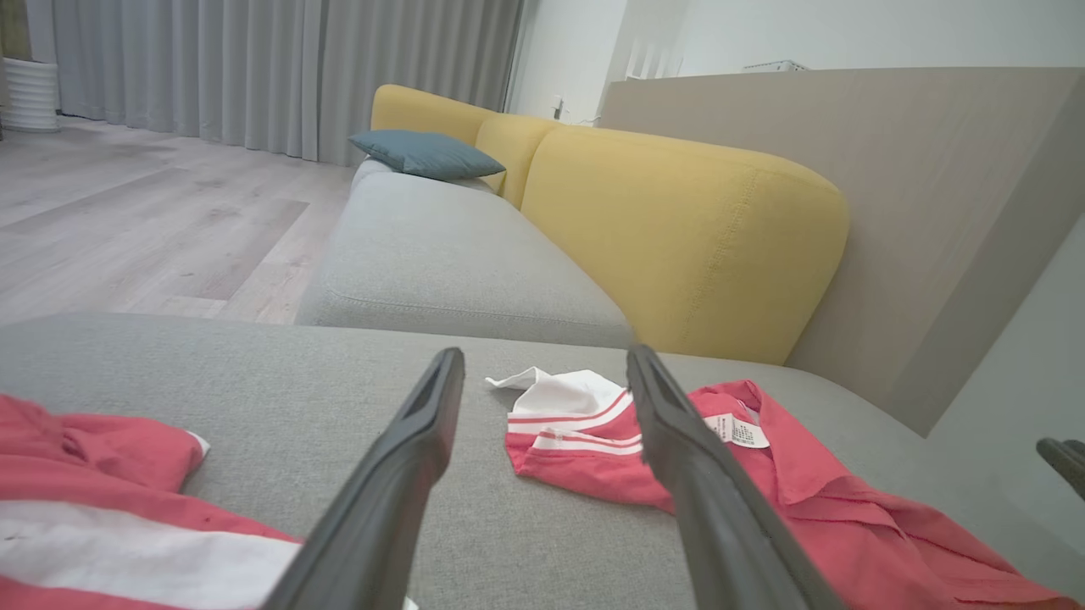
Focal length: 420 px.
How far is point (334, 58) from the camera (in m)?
2.985
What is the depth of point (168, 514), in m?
0.182
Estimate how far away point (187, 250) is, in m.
1.298
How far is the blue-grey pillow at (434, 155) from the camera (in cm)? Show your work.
Actual size: about 65.5 cm
Endpoints: (349, 138), (505, 169)
Apparent size = sqrt((505 - 349)^2 + (169 - 138)^2) = 159 px
Distance = focal length * actual size / apparent size = 420 * 65.5 / 159 = 173.0 cm
